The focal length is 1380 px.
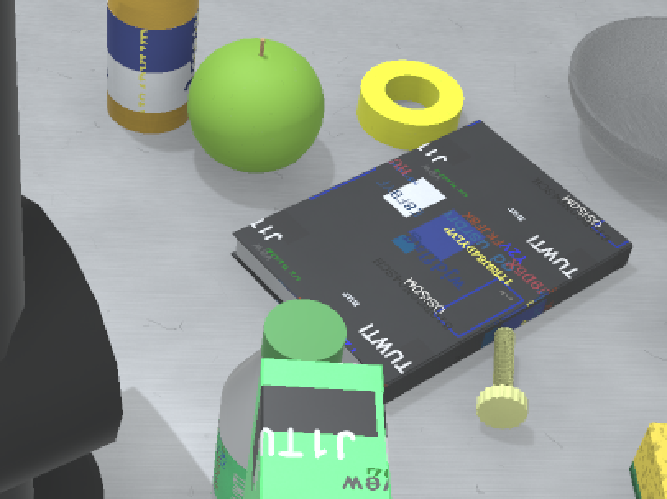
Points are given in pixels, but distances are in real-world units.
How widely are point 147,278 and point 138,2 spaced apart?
14.4cm

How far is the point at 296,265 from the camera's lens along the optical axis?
0.69m

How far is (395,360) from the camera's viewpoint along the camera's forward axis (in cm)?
65.6

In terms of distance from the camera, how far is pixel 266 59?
72.3 centimetres

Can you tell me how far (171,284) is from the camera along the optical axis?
0.69 m

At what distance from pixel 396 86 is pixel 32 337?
40.1cm

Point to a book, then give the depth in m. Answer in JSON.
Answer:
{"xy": [434, 253], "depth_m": 0.711}

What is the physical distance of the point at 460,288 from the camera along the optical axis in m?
0.70

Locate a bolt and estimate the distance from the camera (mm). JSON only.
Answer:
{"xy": [500, 396], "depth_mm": 638}

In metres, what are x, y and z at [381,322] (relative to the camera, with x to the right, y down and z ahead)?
(0.024, 0.036, 0.672)

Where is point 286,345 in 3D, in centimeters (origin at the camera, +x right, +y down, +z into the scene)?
(-1.7, 3.4, 49.0)

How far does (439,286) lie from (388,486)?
0.928 ft

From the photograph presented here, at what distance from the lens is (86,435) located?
488mm

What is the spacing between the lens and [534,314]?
706mm

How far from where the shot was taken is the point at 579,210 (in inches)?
29.47
